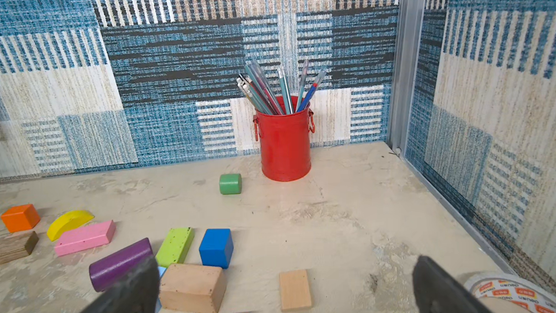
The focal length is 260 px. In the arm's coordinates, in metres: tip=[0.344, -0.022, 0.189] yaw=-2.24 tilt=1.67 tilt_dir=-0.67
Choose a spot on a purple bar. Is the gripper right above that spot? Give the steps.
Purple bar: pixel (118, 263)
Where the gripper would land: below the image
Gap right in the image ≈ -0.203 m
Gap up in the image ≈ 0.147 m
Image right, in the arm's axes = (cos(yaw), sin(yaw)) = (cos(-2.24), sin(-2.24)) = (-0.620, -0.784)
Image up, in the arm's axes = (-sin(yaw), cos(yaw)) = (0.784, -0.620)
Move = gap right * image right + gap up * image up = -0.203 * (-0.620, -0.784) + 0.147 * (0.784, -0.620) = (0.241, 0.068) m
Target = tip + move = (0.344, -0.022) + (0.241, 0.068) = (0.585, 0.046) m
Length of the move = sqrt(0.241^2 + 0.068^2) = 0.250 m
Lined up (within 0.02 m)? 0.250 >= 0.02, so no
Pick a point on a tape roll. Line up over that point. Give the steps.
Tape roll: pixel (527, 301)
Where the gripper would land: below the image
Gap right in the image ≈ 0.211 m
Gap up in the image ≈ 0.103 m
Image right, in the arm's axes = (cos(yaw), sin(yaw)) = (cos(-2.24), sin(-2.24)) = (-0.620, -0.784)
Image up, in the arm's axes = (-sin(yaw), cos(yaw)) = (0.784, -0.620)
Move = gap right * image right + gap up * image up = 0.211 * (-0.620, -0.784) + 0.103 * (0.784, -0.620) = (-0.050, -0.229) m
Target = tip + move = (0.344, -0.022) + (-0.050, -0.229) = (0.294, -0.251) m
Length of the move = sqrt((-0.050)^2 + (-0.229)^2) = 0.234 m
Already lined up (within 0.02 m)? 0.234 >= 0.02, so no
